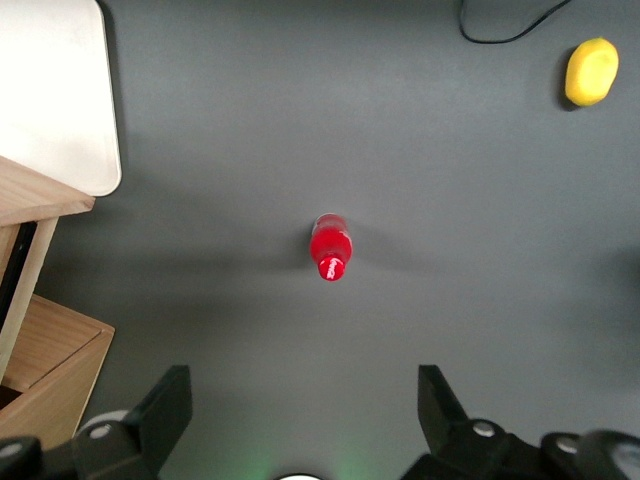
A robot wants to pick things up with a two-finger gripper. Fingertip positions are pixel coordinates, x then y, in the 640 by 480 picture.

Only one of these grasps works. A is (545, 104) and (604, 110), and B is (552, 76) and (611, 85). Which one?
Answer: B

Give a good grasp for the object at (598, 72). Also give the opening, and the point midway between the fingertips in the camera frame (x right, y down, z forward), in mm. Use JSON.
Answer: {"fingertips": [[571, 108], [590, 38]], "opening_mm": 90, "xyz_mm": [352, -229, 524]}

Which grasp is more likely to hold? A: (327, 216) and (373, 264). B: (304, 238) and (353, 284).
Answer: B

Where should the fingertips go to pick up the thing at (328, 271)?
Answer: [[306, 257], [354, 252]]

